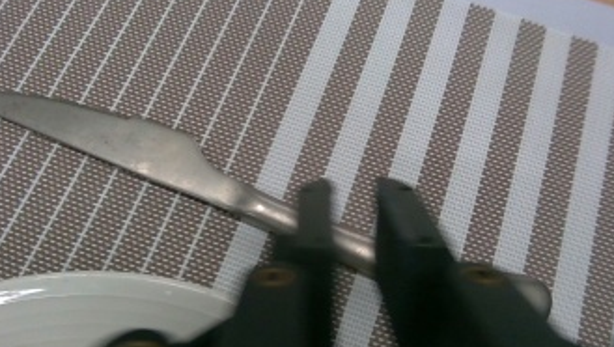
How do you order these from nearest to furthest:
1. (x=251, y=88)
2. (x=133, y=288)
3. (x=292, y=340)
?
(x=292, y=340) → (x=133, y=288) → (x=251, y=88)

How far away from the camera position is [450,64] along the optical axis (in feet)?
0.55

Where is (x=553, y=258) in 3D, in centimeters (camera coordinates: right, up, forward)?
(9.0, -3.1, 14.4)

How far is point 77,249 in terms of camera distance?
0.14 metres

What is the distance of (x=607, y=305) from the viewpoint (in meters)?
0.14

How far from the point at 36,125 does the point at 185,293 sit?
9.9 cm

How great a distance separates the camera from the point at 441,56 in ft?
0.55

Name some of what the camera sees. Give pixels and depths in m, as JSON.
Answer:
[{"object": "white plate", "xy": [32, 336], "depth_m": 0.103}, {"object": "striped brown placemat", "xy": [497, 124], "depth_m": 0.160}]

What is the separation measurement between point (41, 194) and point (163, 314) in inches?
3.11

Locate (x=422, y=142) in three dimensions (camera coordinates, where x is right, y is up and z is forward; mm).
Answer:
(45, 12, 157)

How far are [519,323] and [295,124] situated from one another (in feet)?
0.37

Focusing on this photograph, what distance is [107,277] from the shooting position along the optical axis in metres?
0.10

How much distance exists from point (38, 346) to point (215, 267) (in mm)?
54

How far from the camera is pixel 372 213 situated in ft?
0.48

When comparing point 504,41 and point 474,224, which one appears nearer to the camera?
point 474,224

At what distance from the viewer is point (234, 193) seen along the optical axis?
147mm

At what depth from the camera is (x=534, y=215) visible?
0.15 meters

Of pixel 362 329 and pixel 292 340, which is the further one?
pixel 362 329
